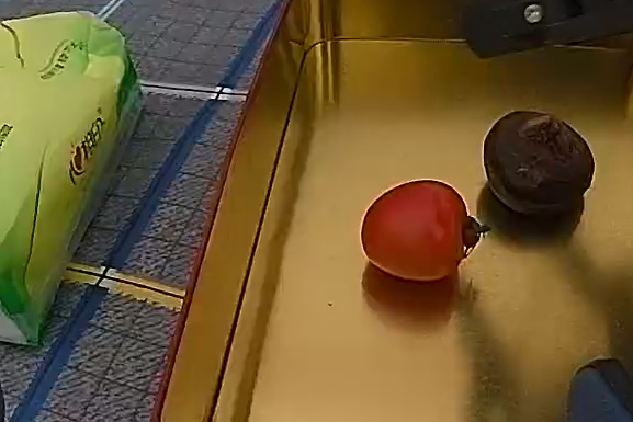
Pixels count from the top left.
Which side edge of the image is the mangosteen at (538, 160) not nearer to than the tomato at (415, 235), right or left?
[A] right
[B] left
[B] left
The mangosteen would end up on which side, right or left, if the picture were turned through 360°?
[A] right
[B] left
[A] right
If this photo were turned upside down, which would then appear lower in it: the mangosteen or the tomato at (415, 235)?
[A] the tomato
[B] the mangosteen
[B] the mangosteen
